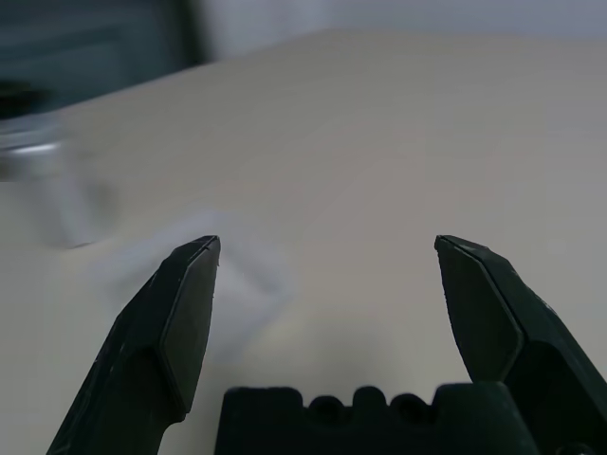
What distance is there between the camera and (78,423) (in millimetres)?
61

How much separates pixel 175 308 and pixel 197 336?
0.02 meters

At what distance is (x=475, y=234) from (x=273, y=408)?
30.2cm

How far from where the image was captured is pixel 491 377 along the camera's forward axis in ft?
0.28

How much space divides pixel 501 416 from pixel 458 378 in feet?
0.59

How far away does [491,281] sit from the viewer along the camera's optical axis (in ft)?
0.30

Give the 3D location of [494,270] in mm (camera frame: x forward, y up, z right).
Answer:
(95, -11, 51)

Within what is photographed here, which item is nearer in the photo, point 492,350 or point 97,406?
point 97,406

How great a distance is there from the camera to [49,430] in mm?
221

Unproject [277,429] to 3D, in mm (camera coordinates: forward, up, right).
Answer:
(57, -31, -3)

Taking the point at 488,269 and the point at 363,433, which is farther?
the point at 488,269

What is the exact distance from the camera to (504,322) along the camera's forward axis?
8.3 centimetres

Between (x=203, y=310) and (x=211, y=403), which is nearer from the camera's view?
(x=203, y=310)

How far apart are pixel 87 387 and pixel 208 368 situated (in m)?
0.19

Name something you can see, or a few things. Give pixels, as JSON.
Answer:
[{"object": "blurred box", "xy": [245, 285]}]

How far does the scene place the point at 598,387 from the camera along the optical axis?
0.07m

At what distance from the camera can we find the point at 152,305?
85 millimetres

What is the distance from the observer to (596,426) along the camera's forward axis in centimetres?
6.3
